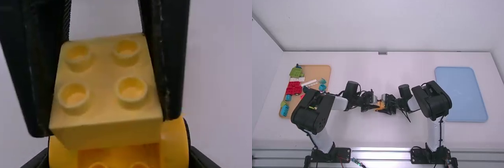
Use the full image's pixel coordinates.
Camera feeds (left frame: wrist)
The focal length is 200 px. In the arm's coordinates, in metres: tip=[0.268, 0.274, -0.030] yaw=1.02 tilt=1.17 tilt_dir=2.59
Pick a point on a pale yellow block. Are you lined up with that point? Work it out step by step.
Pale yellow block: at (105, 89)
Where the gripper would land, going straight down: (120, 158)
Gap right in the image ≈ -0.003 m
Gap up in the image ≈ 0.005 m
Image right, in the arm's axes = (cos(yaw), sin(yaw)) = (cos(1.02), sin(1.02)) = (0.523, 0.852)
Image up, in the arm's axes = (-sin(yaw), cos(yaw)) = (-0.852, 0.523)
Move = gap right × image right + gap up × image up = -0.003 × (0.523, 0.852) + 0.005 × (-0.852, 0.523) = (-0.006, 0.000) m
Goal = tip + move = (0.268, 0.274) + (-0.006, 0.000) = (0.262, 0.274) m
Length of the move = √((-0.006)² + 0.000²) = 0.006 m
Lined up (within 0.02 m)? 0.006 < 0.02, so yes
